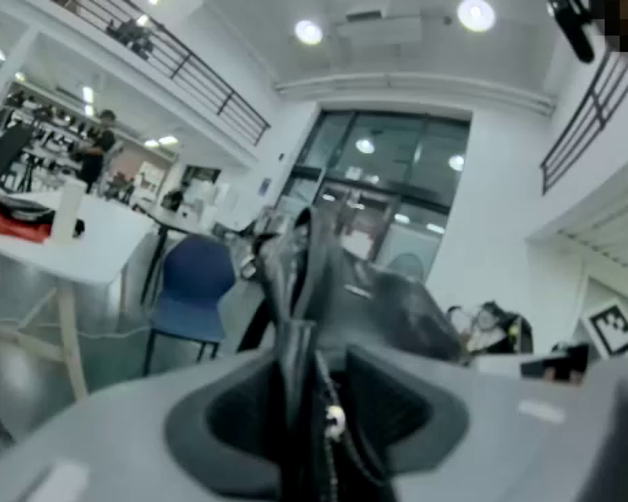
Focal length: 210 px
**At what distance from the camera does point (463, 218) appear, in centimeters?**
277.4

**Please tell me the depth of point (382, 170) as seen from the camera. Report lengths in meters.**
3.782

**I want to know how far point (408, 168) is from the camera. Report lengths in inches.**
138.3

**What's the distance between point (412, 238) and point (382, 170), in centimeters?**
149.7

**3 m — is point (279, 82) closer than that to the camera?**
No.

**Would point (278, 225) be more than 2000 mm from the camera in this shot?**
Yes.

